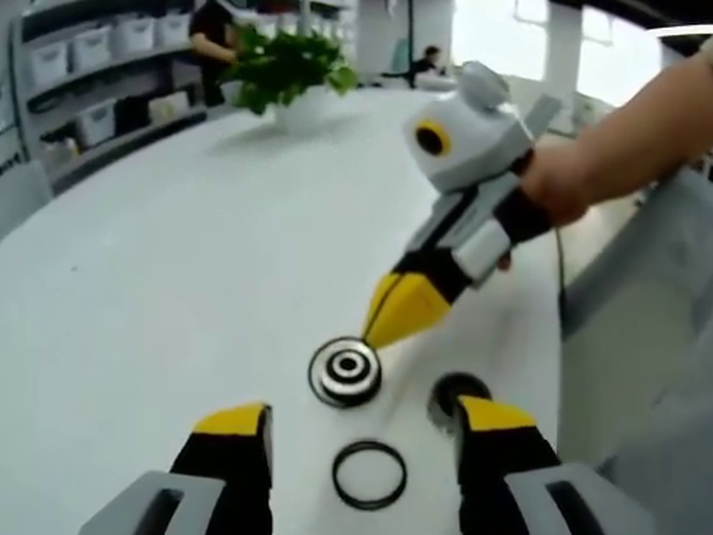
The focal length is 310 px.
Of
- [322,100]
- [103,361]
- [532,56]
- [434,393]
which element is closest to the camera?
[434,393]

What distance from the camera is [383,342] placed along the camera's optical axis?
0.549 ft

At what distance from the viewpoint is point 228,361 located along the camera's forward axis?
225mm

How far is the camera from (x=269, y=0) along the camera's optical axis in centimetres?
210.7

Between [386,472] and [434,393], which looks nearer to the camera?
[386,472]

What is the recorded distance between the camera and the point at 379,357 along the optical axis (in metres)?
0.228

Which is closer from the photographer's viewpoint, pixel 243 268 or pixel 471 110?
pixel 471 110

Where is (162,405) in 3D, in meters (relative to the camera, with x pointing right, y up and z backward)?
(-0.148, -0.106, -0.187)

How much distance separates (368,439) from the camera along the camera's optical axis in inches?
6.99

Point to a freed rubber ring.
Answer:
(339,475)

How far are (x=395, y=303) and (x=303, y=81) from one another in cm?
68.6

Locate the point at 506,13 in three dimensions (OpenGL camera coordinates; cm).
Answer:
(223.2, 375.4, -306.1)

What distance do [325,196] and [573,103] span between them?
502.4 centimetres

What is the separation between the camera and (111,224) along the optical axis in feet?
1.377

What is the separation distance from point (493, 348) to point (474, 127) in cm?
16.8

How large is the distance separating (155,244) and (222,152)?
1.306 feet

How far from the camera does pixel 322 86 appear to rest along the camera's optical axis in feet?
2.322

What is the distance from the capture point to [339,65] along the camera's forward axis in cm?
67.2
